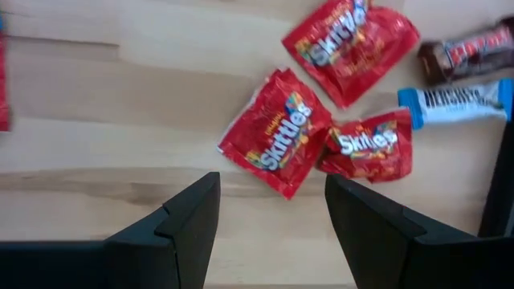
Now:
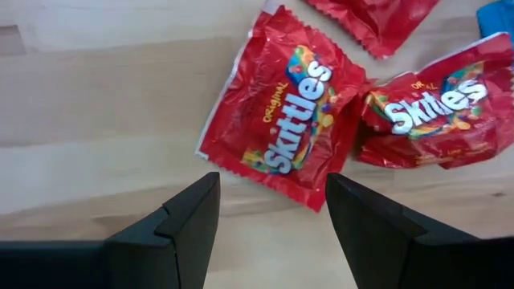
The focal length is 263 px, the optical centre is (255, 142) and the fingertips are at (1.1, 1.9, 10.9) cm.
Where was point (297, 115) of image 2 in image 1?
[287, 133]
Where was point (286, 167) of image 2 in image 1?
[274, 166]
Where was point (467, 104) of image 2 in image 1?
[386, 144]
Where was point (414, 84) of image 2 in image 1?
[358, 127]
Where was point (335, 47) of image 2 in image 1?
[315, 97]
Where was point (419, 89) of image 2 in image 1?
[360, 130]
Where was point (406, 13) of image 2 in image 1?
[358, 85]
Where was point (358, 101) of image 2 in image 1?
[324, 131]
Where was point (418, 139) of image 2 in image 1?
[355, 159]
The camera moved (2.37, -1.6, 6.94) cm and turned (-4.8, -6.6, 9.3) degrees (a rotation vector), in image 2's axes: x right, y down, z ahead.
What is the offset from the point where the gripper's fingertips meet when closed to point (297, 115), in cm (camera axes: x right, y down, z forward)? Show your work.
Match in image 1: (287, 133)
Lens distortion: small
Corrected for the turn = (287, 133) rotated by (4.8, 6.6, -9.3) degrees = (315, 103)
Disparity in x = 315 − 297 = 18 px
Pixels from centre = 315 − 255 = 60 px
Depth = (focal length × move right − pixels from centre × move ahead) ÷ disparity = (263 × 2.37 − 60 × 6.94) ÷ 18 = (623.31 − 416.4) ÷ 18 = 206.91 ÷ 18 = 11.5 cm
Right of the camera = (x − centre x) × depth ÷ focal length = (297 − 255) × 11.5 ÷ 263 = 1.8 cm
Down from the camera = (y − centre y) × depth ÷ focal length = (115 − 142) × 11.5 ÷ 263 = -1.2 cm
Offset = (right, down, depth) − fingertips = (1.8, -1.2, 11.5) − (1.1, 1.9, 10.9) = (0.7, -3.1, 0.6) cm
Between the fingers? no
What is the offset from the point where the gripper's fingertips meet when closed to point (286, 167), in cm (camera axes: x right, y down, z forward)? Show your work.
Match in image 1: (274, 166)
Lens distortion: small
Corrected for the turn = (274, 166) rotated by (4.8, 6.6, -9.3) degrees = (307, 138)
Disparity in y = 138 − 167 = -29 px
Pixels from centre = 138 − 142 = -4 px
Depth = (focal length × move down − pixels from centre × move ahead) ÷ disparity = (263 × (-1.6) − (-4) × 6.94) ÷ (-29) = (-420.8 − (-27.76)) ÷ (-29) = -393.04 ÷ (-29) = 13.6 cm
Right of the camera = (x − centre x) × depth ÷ focal length = (286 − 255) × 13.6 ÷ 263 = 1.6 cm
Down from the camera = (y − centre y) × depth ÷ focal length = (167 − 142) × 13.6 ÷ 263 = 1.3 cm
Offset = (right, down, depth) − fingertips = (1.6, 1.3, 13.6) − (1.1, 1.9, 10.9) = (0.5, -0.6, 2.7) cm
Between the fingers? no
